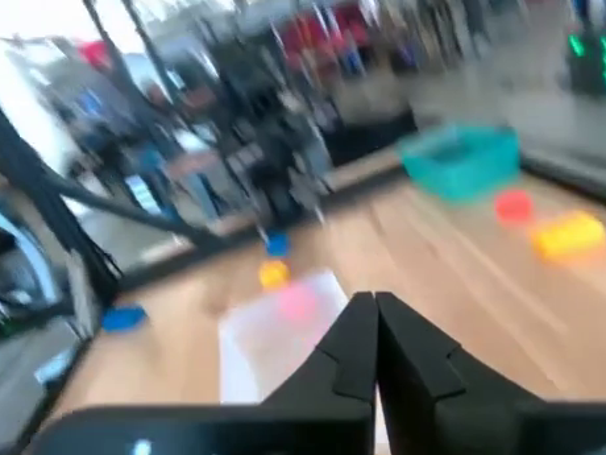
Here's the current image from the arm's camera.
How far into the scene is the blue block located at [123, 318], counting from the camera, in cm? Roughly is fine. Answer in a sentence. The blue block located at [123, 318] appears at a camera distance of 66 cm.
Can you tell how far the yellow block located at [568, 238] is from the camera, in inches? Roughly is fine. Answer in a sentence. In this image, the depth of the yellow block located at [568, 238] is roughly 18 in.
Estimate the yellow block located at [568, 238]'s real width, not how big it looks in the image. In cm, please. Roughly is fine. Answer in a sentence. The width of the yellow block located at [568, 238] is 5 cm.
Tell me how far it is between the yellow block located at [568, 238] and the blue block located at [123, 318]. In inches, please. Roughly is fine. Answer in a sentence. Going straight from the yellow block located at [568, 238] to the blue block located at [123, 318] covers 25 in.
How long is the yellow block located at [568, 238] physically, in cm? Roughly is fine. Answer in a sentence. The estimated length of the yellow block located at [568, 238] is 7 cm.
